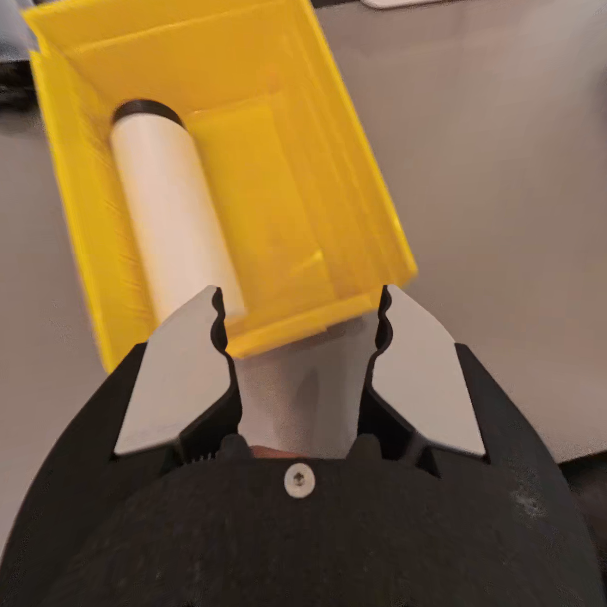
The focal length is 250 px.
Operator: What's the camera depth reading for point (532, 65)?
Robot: 0.318 meters
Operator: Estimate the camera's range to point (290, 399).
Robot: 0.257 meters
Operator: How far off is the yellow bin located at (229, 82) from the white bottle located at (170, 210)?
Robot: 0.181 meters
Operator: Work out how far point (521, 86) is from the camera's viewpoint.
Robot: 0.313 meters
